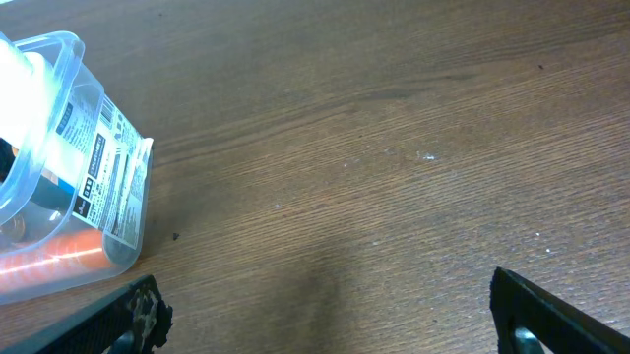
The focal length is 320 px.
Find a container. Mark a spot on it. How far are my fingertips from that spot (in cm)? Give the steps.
Where the fingertips would meet: at (311, 293), depth ≈ 9.5 cm
Container: at (75, 151), depth ≈ 17.4 cm
Ahead = object depth − fingertip depth = 17.4 − 9.5 = 7.9 cm
Right of the fingertips ≈ -13.0 cm
Down from the fingertips ≈ -4.8 cm
Total distance = √(ahead² + right² + down²) = √(7.9² + (-13.0)² + (-4.8)²) = 16.0 cm
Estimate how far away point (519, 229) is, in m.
0.185
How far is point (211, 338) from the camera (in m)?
0.181
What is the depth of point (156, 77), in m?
0.320
